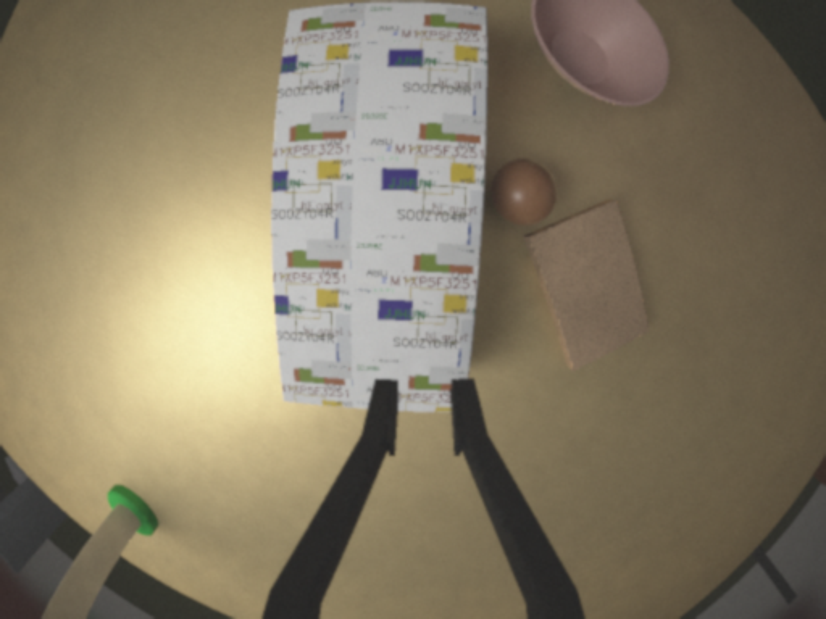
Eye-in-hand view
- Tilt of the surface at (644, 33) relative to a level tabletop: 62°
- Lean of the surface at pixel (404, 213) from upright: 90°
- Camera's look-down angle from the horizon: 75°
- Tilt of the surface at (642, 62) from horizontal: 58°
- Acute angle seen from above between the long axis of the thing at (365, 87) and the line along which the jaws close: 87°
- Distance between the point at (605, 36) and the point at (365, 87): 19 centimeters
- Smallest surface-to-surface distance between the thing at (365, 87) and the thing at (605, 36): 3 centimeters
